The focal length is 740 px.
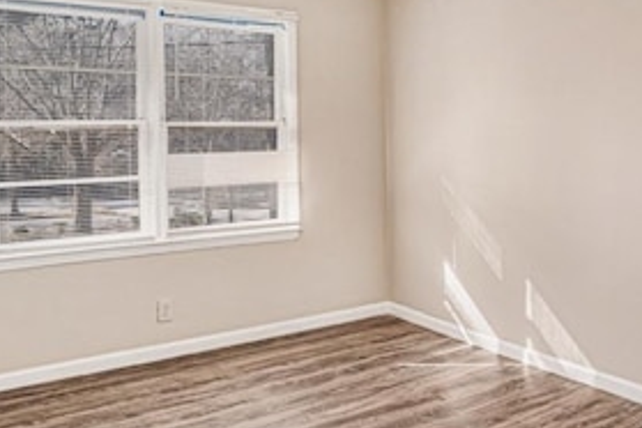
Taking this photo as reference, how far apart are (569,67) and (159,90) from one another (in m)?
2.42

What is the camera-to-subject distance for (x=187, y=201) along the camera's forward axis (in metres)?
4.81

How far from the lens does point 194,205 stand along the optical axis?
15.9ft

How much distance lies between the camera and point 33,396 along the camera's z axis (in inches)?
169

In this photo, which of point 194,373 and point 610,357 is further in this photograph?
point 194,373

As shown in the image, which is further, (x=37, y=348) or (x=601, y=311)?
(x=37, y=348)

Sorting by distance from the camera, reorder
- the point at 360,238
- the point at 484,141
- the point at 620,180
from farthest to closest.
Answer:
the point at 360,238 > the point at 484,141 > the point at 620,180

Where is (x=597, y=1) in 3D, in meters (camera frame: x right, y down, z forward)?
(1.42, -1.10, 3.54)

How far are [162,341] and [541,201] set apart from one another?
242 centimetres

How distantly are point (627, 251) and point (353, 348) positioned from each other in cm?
192

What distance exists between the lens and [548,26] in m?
3.87

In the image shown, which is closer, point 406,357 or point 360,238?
point 406,357

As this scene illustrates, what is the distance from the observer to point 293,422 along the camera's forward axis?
3.71m

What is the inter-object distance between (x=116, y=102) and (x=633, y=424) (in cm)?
330

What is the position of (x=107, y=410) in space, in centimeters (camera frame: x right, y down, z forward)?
(-100, 94, 404)

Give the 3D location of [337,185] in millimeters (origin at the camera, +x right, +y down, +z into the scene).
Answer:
(136, -212, 5286)

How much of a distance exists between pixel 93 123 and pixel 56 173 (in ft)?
1.09

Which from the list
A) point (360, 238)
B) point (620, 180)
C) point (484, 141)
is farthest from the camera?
point (360, 238)

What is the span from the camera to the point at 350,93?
526cm

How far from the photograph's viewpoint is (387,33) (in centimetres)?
529

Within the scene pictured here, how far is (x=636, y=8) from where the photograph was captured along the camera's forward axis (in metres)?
3.34

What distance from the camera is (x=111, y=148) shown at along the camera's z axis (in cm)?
456

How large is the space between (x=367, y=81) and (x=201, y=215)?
1.48m
